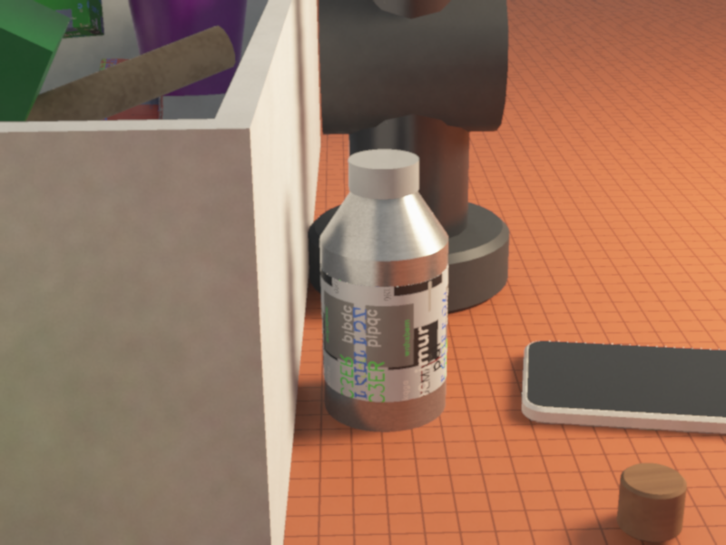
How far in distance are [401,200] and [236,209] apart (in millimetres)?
158

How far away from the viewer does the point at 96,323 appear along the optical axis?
337mm

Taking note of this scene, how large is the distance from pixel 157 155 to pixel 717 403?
295 millimetres

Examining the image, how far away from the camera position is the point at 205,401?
0.347m

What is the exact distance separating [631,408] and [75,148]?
0.930 ft

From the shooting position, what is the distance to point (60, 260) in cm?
32.9

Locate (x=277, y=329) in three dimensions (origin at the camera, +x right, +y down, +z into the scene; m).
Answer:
(-0.031, 0.021, 0.408)

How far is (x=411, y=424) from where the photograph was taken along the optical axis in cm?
49.7

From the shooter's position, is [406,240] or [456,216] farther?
[456,216]

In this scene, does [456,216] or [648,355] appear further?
[456,216]

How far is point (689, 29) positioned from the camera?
1419 mm

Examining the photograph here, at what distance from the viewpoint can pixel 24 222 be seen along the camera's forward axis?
32.5 cm

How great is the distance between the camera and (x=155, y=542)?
36.6cm

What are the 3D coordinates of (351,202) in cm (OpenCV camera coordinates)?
(-0.5, -3.0, 47.8)

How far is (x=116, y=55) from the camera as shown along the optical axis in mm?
895

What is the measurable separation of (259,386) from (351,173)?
5.98 inches
